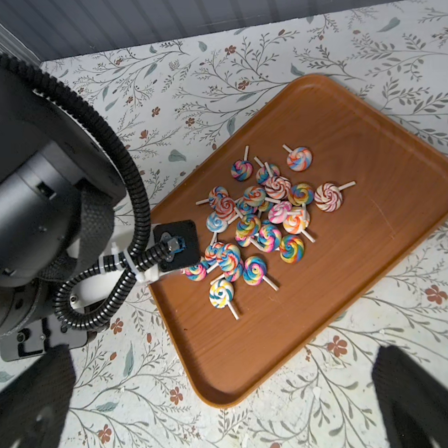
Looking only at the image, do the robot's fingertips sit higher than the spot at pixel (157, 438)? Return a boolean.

True.

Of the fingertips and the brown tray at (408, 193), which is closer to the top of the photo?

The brown tray at (408, 193) is closer to the top edge than the fingertips.

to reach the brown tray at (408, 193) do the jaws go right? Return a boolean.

true

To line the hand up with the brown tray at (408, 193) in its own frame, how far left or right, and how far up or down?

The sideways and vertical offset from the gripper's axis to the brown tray at (408, 193) is 166 mm to the right and 43 mm down.

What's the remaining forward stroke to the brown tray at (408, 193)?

Ignoring sideways offset, the brown tray at (408, 193) is ahead of the fingertips along the gripper's axis by 194 mm.

